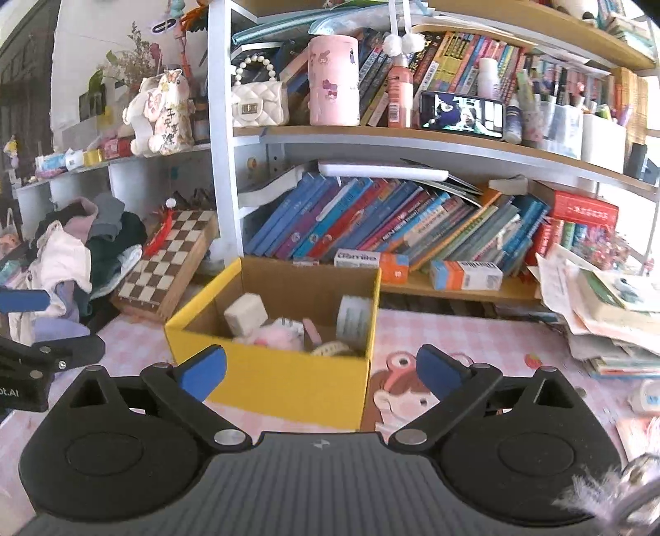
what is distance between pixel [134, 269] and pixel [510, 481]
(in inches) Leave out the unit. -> 26.6
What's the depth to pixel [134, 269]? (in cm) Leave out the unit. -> 56.4
